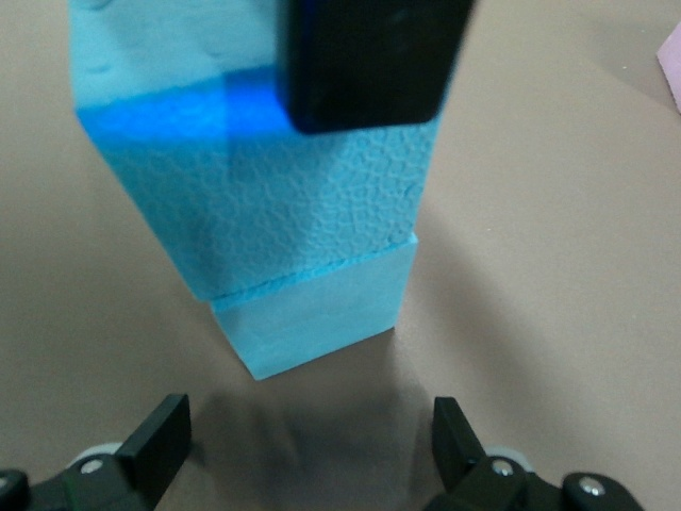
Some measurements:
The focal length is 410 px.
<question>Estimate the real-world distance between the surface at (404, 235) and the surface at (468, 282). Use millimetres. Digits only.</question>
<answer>79</answer>
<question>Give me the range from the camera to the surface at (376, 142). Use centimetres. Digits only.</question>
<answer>8.1</answer>
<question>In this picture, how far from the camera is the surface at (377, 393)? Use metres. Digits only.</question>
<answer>0.157</answer>
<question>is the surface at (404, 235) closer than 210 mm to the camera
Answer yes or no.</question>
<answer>yes</answer>
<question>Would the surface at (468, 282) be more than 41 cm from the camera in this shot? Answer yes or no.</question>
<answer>no</answer>
